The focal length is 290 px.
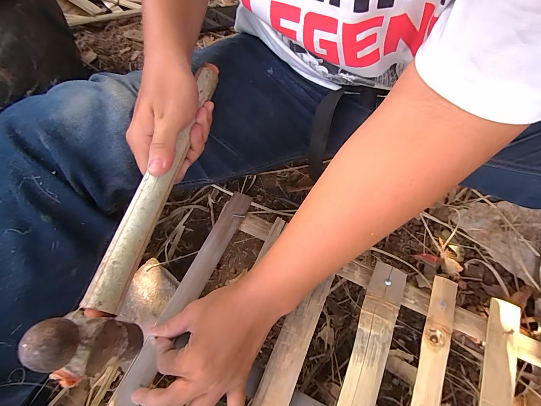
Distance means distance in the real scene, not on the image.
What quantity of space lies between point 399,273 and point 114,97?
372mm

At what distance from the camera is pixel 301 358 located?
0.29 m

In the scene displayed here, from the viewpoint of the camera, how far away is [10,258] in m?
0.27

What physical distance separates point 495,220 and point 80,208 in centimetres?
58.5

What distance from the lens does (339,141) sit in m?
0.39

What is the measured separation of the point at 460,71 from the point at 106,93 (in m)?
0.32

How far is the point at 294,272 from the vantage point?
24.6 centimetres

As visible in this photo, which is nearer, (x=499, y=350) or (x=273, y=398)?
(x=273, y=398)

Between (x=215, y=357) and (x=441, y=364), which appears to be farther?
(x=441, y=364)

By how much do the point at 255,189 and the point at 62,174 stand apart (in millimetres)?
267

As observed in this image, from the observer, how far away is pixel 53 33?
366 millimetres

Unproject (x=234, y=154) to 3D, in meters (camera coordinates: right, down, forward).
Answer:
(-0.045, -0.060, 0.353)

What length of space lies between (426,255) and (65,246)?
47.6 centimetres

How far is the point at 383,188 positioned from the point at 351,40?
0.12 m

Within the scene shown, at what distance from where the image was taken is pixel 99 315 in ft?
0.62

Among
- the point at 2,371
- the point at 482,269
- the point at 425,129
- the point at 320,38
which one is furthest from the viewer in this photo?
the point at 482,269

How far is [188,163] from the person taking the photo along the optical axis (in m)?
0.27

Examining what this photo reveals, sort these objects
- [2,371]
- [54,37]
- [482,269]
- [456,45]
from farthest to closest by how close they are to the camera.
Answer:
1. [482,269]
2. [54,37]
3. [2,371]
4. [456,45]

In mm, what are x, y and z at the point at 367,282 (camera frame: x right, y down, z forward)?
(113, 93, 341)

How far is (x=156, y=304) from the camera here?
325 mm

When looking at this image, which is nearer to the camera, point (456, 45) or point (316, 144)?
point (456, 45)

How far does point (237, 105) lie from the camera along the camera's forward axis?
1.153 feet

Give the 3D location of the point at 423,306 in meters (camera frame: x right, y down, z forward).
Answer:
(0.175, 0.118, 0.337)
